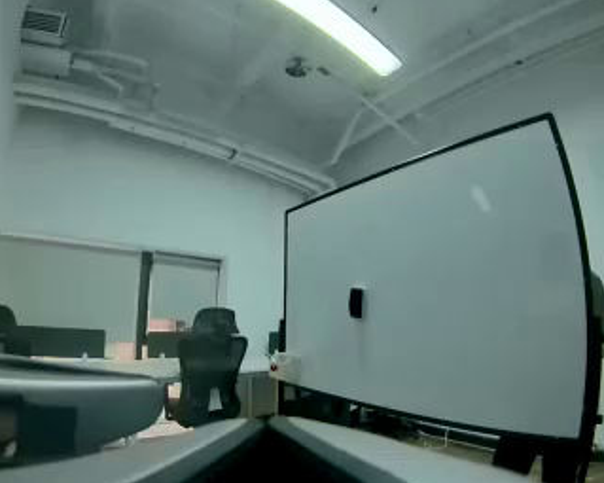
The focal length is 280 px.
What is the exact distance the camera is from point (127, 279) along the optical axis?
2.311m

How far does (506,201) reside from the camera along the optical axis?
75.4 cm

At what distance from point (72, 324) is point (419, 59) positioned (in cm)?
402.8

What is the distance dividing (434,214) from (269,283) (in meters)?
2.504

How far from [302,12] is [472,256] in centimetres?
163.4

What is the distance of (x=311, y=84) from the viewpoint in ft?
9.321

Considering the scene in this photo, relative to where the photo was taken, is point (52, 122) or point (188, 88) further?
point (188, 88)

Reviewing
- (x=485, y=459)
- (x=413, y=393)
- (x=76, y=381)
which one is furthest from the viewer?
(x=485, y=459)

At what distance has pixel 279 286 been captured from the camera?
10.798 ft

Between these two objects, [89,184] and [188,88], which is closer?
[89,184]

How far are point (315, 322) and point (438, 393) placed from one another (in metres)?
0.573

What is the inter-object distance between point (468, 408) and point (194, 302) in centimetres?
255.3

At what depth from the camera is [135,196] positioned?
2.464 meters

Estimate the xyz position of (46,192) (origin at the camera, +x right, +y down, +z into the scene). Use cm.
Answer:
(-222.2, -50.9, 194.9)

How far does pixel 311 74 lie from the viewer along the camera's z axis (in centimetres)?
272.6

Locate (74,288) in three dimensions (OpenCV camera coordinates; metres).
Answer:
(-1.957, 0.369, 1.991)

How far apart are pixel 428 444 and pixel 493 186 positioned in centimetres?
245.1

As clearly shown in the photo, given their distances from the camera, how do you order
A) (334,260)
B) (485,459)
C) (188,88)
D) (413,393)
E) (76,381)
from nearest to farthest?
(76,381) → (413,393) → (334,260) → (485,459) → (188,88)

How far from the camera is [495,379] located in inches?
26.38

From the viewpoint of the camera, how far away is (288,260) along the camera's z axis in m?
1.406

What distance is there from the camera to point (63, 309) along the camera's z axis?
1.895 meters

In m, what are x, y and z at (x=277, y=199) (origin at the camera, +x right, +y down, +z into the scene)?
(-0.294, -0.513, 3.498)

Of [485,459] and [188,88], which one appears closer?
[485,459]
